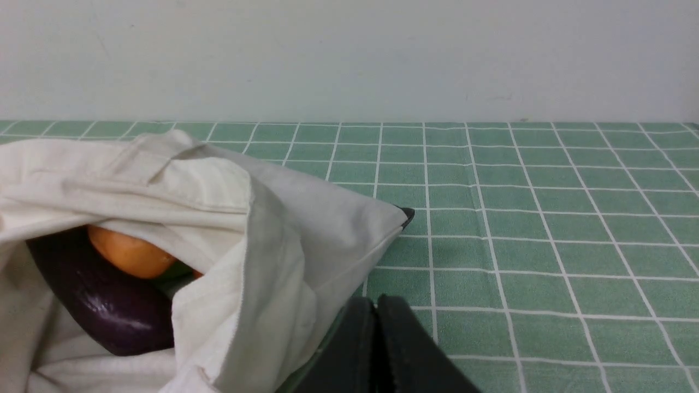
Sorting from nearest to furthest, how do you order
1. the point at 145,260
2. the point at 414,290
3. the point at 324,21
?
the point at 145,260
the point at 414,290
the point at 324,21

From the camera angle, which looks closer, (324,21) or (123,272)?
(123,272)

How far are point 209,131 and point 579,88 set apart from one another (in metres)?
0.421

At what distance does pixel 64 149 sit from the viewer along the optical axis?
0.872 feet

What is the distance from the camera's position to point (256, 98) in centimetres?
58.0

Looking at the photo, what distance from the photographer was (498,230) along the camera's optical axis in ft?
1.355

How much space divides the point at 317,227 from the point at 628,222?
27.8 cm

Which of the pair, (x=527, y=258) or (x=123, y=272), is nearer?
(x=123, y=272)

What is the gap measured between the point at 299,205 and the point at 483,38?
12.30 inches

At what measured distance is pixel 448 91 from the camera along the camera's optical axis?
55.7 centimetres

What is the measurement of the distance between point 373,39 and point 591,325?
0.350 meters

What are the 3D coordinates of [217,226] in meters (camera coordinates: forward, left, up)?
(0.251, 0.072, -0.011)

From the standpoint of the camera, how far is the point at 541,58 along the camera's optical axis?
0.526 metres

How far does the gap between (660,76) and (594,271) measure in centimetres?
28.7

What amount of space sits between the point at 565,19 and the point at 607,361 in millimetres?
344

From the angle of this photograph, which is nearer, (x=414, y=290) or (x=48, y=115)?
(x=414, y=290)

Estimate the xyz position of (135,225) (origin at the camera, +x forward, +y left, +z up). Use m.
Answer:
(0.257, 0.116, -0.010)

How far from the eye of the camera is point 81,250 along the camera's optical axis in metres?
0.275

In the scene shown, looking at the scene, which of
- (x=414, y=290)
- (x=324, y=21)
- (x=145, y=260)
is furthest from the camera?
(x=324, y=21)

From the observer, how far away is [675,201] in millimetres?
444

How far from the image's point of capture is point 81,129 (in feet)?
1.979

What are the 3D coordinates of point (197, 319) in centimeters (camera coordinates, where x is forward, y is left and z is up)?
(21.5, 7.0, -4.9)

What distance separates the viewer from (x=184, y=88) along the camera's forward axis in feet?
1.899
